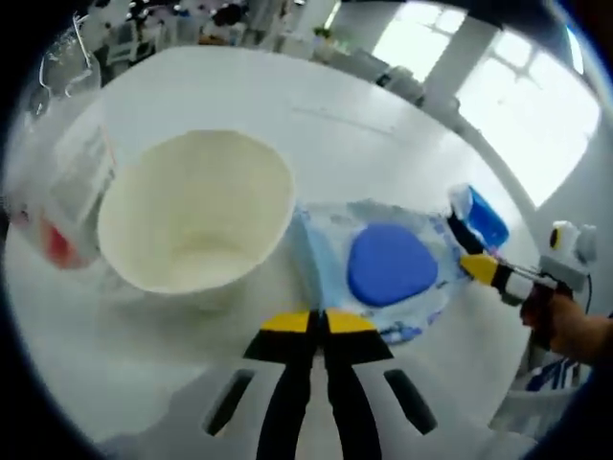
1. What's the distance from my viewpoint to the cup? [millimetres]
105 millimeters
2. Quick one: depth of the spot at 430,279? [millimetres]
169 millimeters
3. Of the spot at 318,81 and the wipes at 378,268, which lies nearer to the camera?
the wipes at 378,268
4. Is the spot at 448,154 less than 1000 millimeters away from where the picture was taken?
yep
